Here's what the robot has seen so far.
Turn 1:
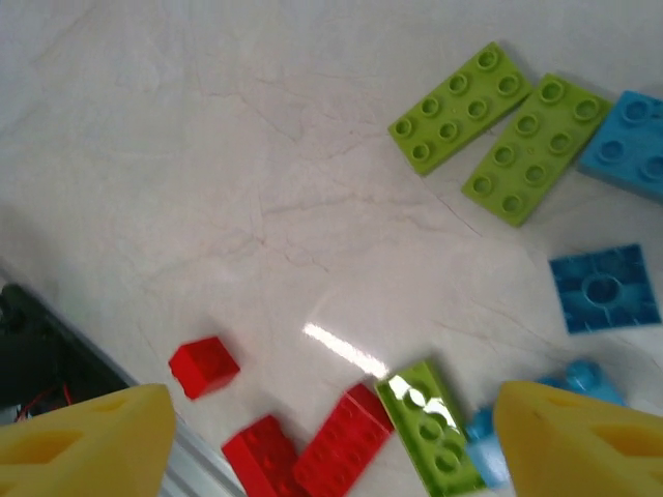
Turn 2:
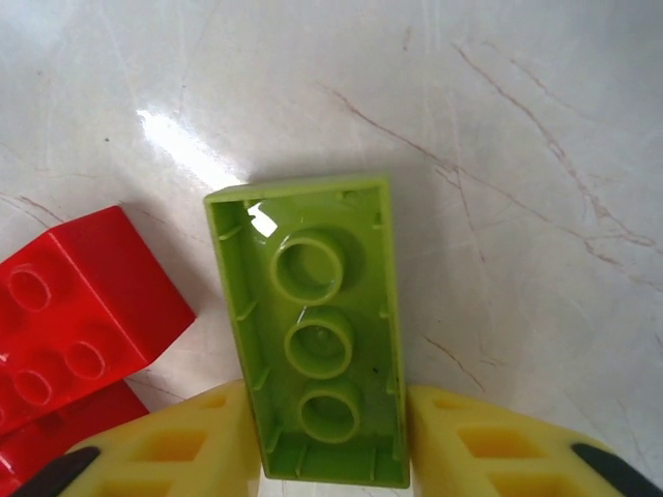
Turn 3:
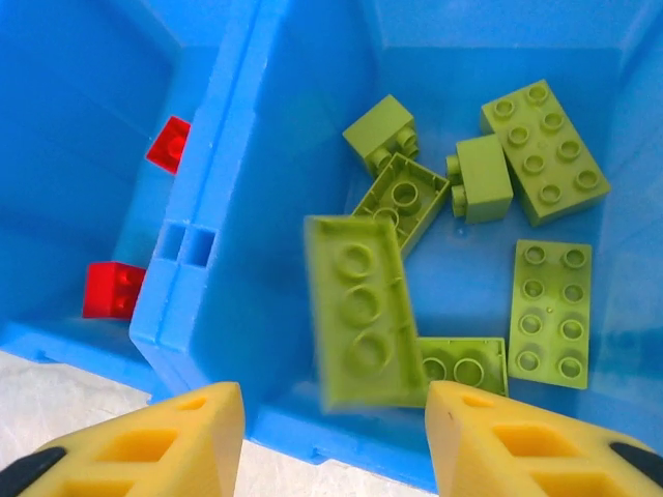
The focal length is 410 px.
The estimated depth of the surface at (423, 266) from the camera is 0.212 m.
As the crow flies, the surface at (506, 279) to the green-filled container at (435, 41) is 0.140 m.
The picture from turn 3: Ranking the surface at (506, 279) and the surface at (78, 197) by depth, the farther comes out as the surface at (78, 197).
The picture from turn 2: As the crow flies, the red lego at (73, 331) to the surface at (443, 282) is 0.074 m.
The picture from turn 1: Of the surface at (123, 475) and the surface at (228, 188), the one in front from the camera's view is the surface at (123, 475).
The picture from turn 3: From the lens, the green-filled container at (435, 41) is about 0.232 m away.
